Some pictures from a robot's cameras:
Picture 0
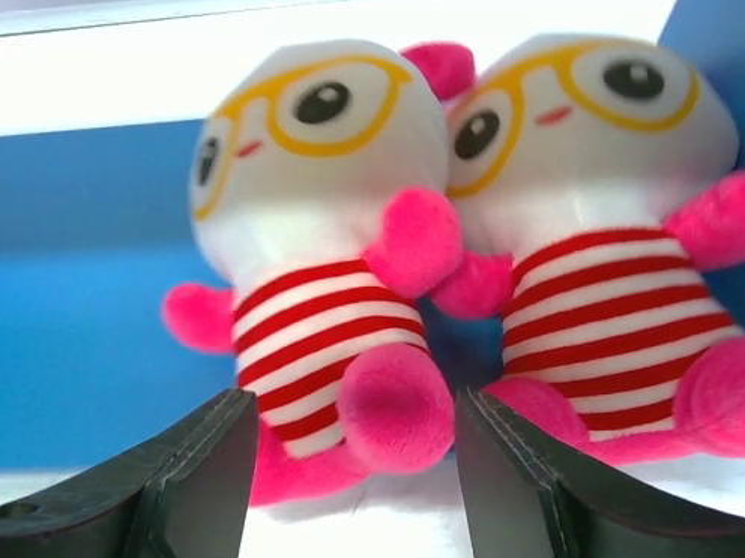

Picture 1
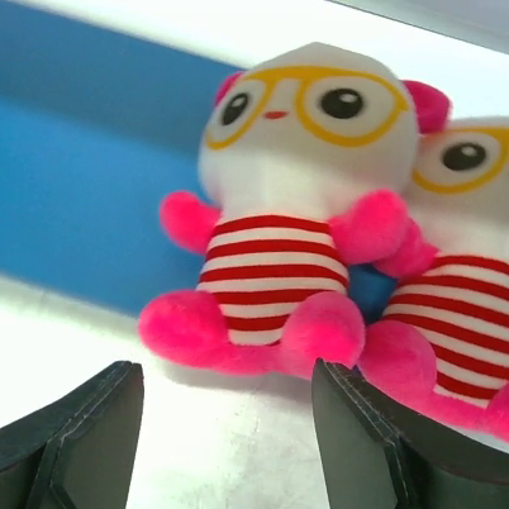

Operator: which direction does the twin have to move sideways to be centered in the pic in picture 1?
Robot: left
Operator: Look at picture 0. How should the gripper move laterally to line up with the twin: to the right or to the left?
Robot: right
